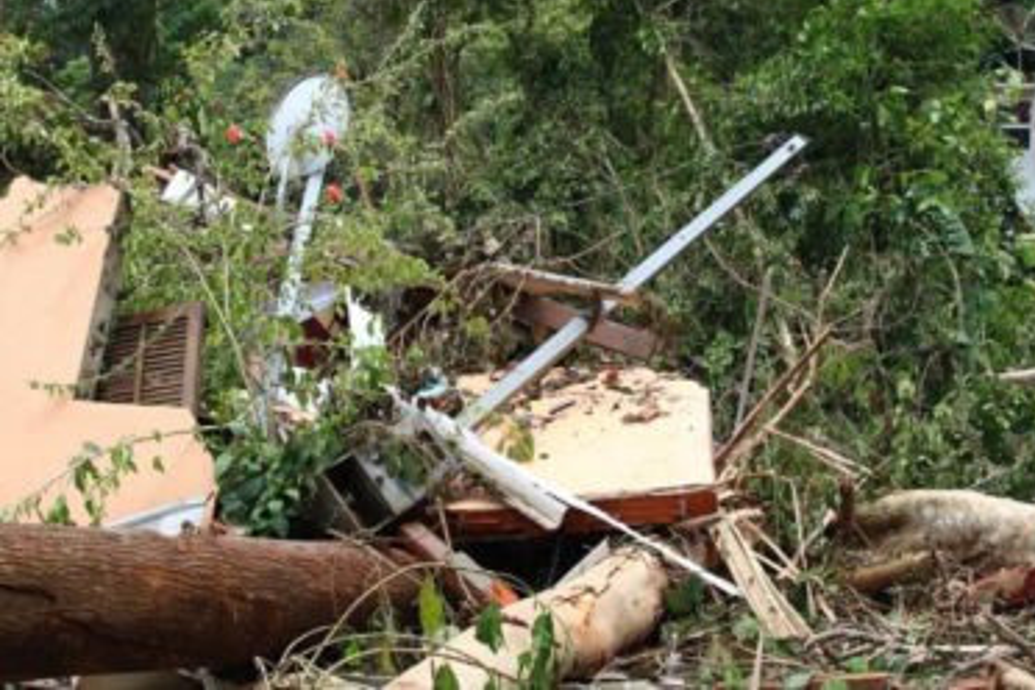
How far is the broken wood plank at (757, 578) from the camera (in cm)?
377.1
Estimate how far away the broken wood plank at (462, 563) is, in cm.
370.7
